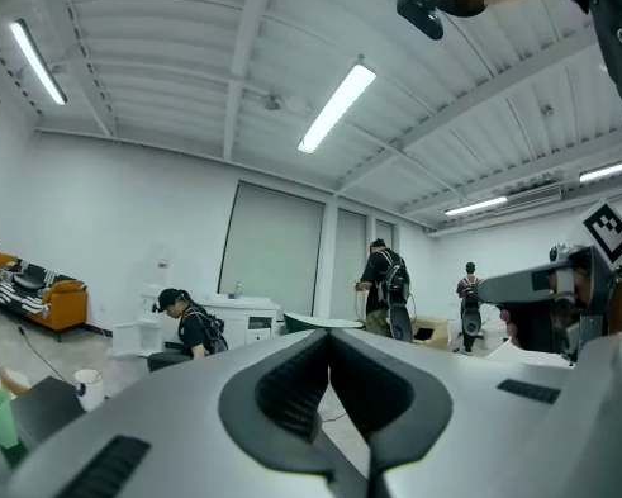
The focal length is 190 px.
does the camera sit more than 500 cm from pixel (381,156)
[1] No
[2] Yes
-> 1
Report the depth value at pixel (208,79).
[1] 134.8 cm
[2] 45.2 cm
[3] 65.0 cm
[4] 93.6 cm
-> 1
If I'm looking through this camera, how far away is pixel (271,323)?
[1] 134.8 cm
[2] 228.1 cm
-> 2
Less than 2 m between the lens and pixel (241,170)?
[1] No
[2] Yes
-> 1
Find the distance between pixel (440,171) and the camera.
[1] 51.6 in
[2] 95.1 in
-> 2
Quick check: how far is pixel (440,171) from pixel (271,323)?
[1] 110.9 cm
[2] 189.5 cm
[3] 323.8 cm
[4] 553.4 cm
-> 3
